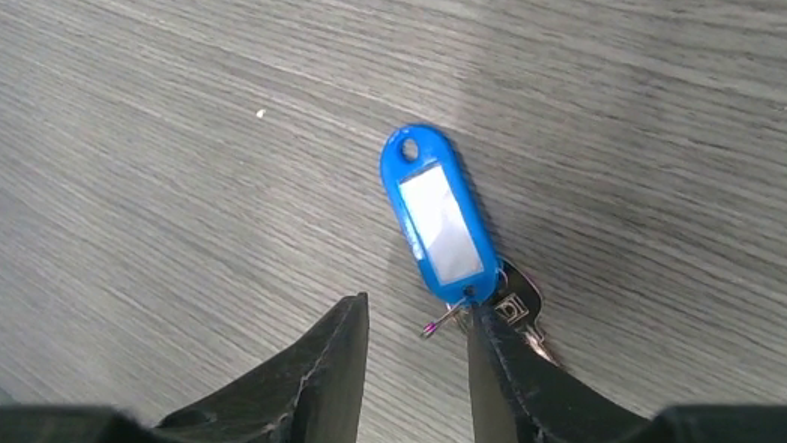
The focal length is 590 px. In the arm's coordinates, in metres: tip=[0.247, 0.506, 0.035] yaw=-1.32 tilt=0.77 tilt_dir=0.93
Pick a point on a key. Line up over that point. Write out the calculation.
Key: pixel (524, 311)
Where the gripper would land: (438, 303)
Gap right in the image ≈ 0.025 m
Gap up in the image ≈ 0.003 m
Image right, in the arm's axes = (cos(yaw), sin(yaw)) = (cos(-1.32), sin(-1.32)) = (0.248, -0.969)
Image up, in the arm's axes = (-sin(yaw), cos(yaw)) = (0.969, 0.248)
Move = gap right × image right + gap up × image up = 0.025 × (0.248, -0.969) + 0.003 × (0.969, 0.248) = (0.009, -0.023) m
Target = tip + move = (0.247, 0.506) + (0.009, -0.023) = (0.256, 0.483) m
Distance to move = √(0.009² + (-0.023)²) = 0.025 m
Lined up before the move (within 0.02 m)? 0.025 ≥ 0.02, so no
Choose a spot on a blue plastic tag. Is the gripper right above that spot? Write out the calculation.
Blue plastic tag: pixel (436, 229)
Where the gripper would land: (438, 303)
Gap right in the image ≈ 0.002 m
Gap up in the image ≈ 0.022 m
Image right, in the arm's axes = (cos(yaw), sin(yaw)) = (cos(-1.32), sin(-1.32)) = (0.248, -0.969)
Image up, in the arm's axes = (-sin(yaw), cos(yaw)) = (0.969, 0.248)
Move = gap right × image right + gap up × image up = 0.002 × (0.248, -0.969) + 0.022 × (0.969, 0.248) = (0.022, 0.004) m
Target = tip + move = (0.247, 0.506) + (0.022, 0.004) = (0.269, 0.510) m
Distance to move = √(0.022² + 0.004²) = 0.022 m
Lined up (within 0.02 m)? 0.022 ≥ 0.02, so no
